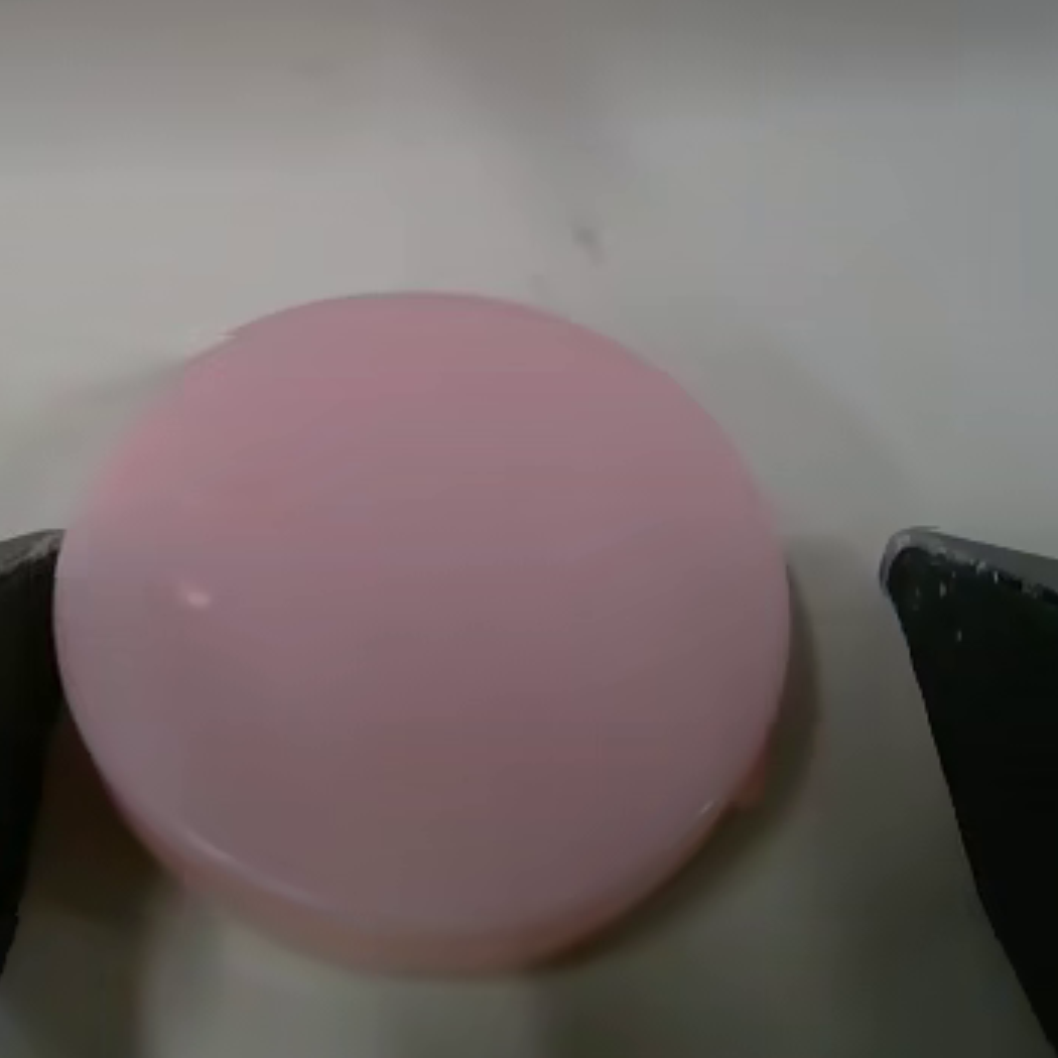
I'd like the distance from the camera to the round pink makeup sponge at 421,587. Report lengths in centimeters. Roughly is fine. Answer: 9 cm
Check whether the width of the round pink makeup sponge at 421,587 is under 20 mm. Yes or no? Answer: no
